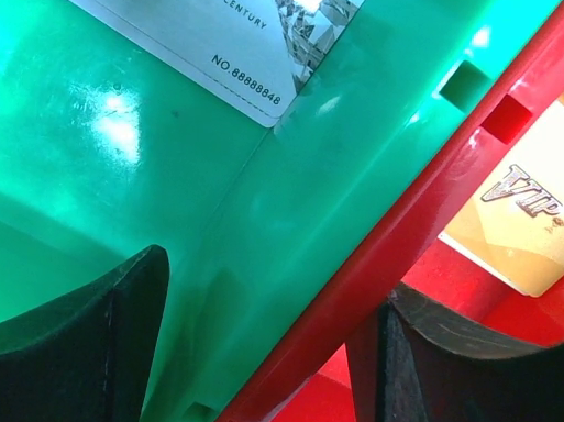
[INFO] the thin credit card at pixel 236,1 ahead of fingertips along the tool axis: 5 centimeters
